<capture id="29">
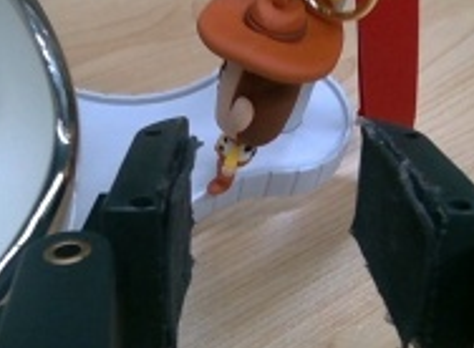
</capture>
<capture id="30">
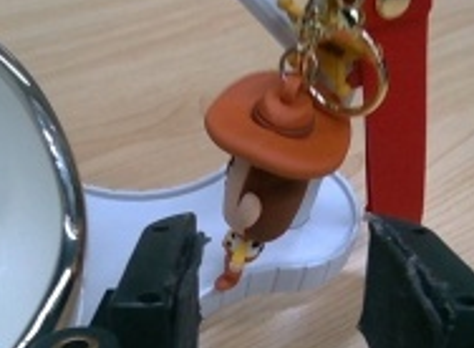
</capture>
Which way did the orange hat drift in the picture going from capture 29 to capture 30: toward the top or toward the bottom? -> toward the bottom
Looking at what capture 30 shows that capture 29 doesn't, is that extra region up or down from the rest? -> up
